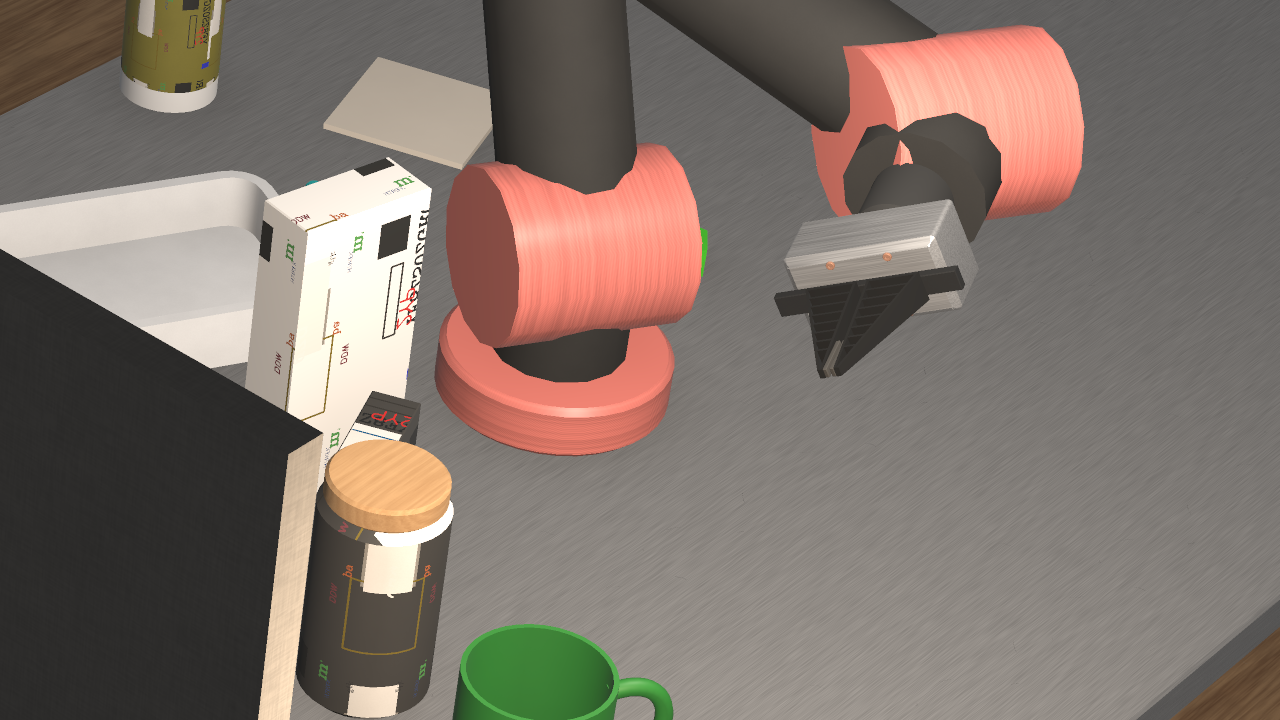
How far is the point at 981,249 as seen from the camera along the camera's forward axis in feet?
9.934

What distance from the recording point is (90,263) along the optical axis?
2.871m

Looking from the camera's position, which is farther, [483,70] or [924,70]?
[483,70]

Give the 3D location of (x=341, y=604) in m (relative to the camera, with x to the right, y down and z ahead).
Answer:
(-0.159, 0.130, 2.503)

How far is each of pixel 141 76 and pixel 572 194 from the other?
16.48 inches

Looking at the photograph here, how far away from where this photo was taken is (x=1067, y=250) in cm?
304.1

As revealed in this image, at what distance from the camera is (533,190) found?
8.914ft

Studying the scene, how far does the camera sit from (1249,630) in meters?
2.737

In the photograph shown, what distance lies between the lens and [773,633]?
266.2cm

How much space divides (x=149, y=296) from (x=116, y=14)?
1842 millimetres

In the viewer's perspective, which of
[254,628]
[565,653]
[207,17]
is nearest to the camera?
[254,628]

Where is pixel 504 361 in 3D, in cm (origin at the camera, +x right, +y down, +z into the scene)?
(-8.0, 0.1, 278.6)

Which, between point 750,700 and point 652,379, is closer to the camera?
point 750,700

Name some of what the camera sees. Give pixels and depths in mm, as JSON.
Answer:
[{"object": "jar", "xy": [375, 579], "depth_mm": 2488}]

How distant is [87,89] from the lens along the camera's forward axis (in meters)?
3.042

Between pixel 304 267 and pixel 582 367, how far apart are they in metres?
0.236

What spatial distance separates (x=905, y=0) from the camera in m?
3.284

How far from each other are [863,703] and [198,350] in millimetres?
466
